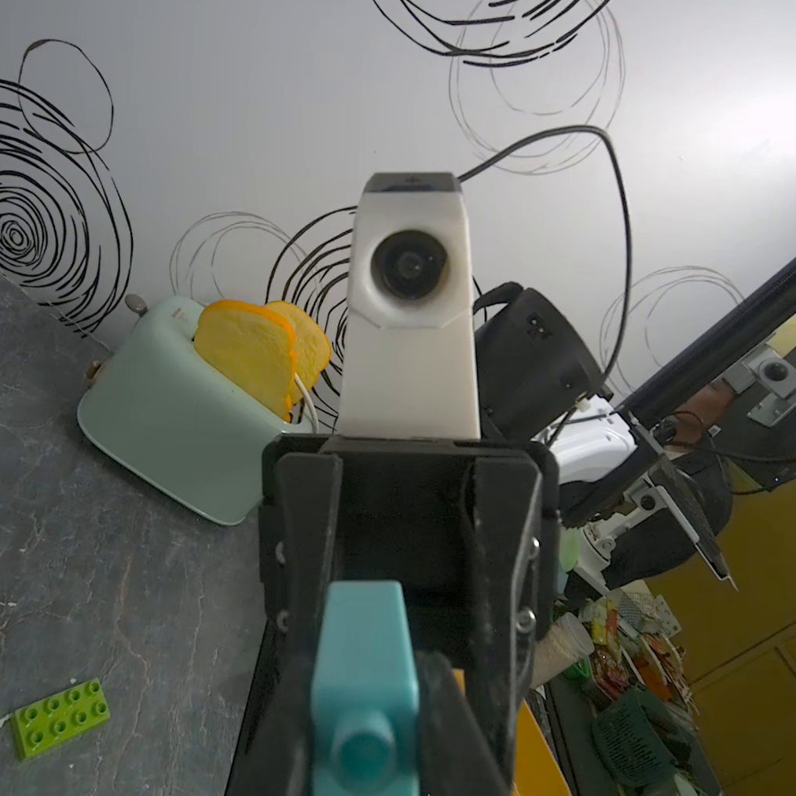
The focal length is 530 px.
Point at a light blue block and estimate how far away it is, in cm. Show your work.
Location: (362, 673)
Opposite edges: (311, 713), (417, 712)
Span in pixels = √((417 - 311)² + (713 - 712)²) = 106 px
Real span ≈ 1.6 cm
Depth = focal length · real span / span in pixels = 530 · 1.6 / 106 = 8.0 cm
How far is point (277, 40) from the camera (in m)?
0.61
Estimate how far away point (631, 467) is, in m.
0.48
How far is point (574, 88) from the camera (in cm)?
60.8
